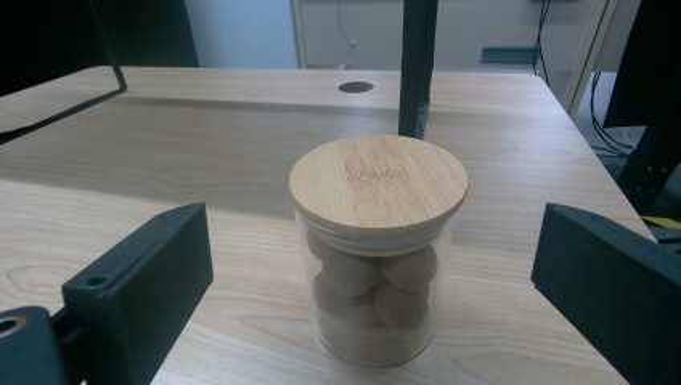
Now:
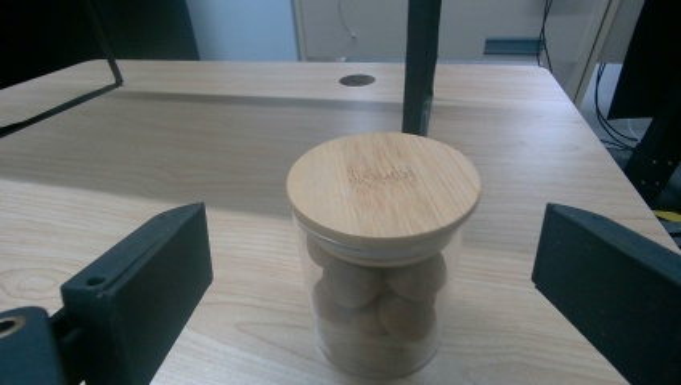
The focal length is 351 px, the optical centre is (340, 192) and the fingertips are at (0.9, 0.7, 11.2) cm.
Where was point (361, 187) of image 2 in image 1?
[358, 184]
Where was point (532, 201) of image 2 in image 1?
[524, 202]
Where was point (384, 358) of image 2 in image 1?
[380, 348]
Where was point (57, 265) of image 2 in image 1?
[66, 262]
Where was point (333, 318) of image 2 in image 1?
[331, 308]
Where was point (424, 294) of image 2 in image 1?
[417, 284]
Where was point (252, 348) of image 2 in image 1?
[255, 340]
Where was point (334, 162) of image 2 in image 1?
[333, 162]
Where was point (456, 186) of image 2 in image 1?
[446, 183]
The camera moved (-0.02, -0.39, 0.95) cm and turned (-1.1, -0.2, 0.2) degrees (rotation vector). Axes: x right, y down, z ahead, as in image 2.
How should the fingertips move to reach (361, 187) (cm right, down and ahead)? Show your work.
In image 1: (358, 184)
Lens distortion: small
With the camera's turn undone = (358, 184) rotated by (1.1, 0.2, -0.2) degrees = (359, 177)
Shift in y = 177 - 187 = -10 px
Pixels from centre = 177 - 192 = -15 px
Depth = (focal length × move down - pixels from centre × move ahead) / shift = (351 × (-0.39) - (-15) × 0.95) / (-10) = (-136.89 - (-14.25)) / (-10) = -122.64 / (-10) = 12.3 cm
Right of the camera = (x - centre x) × depth / focal length = (361 - 340) × 12.3 / 351 = 0.7 cm
Down from the camera = (y - centre y) × depth / focal length = (187 - 192) × 12.3 / 351 = -0.2 cm
Offset = (right, down, depth) - fingertips = (0.7, -0.2, 12.3) - (0.9, 0.7, 11.2) = (-0.2, -0.9, 1.1) cm
Between the fingers? maybe
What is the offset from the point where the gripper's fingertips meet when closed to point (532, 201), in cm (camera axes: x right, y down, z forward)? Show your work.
In image 1: (524, 202)
Lens distortion: small
With the camera's turn undone = (524, 202) rotated by (1.1, 0.2, -0.2) degrees = (526, 195)
Shift in x = 526 - 532 = -6 px, too small to triangulate
Estimated depth ≈ 23.9 cm
Right of the camera = (x - centre x) × depth / focal length = (532 - 340) × 23.9 / 351 = 13.1 cm
Down from the camera = (y - centre y) × depth / focal length = (201 - 192) × 23.9 / 351 = 0.6 cm
Offset = (right, down, depth) - fingertips = (13.1, 0.6, 23.9) - (0.9, 0.7, 11.2) = (12.2, -0.1, 12.7) cm
Between the fingers? no
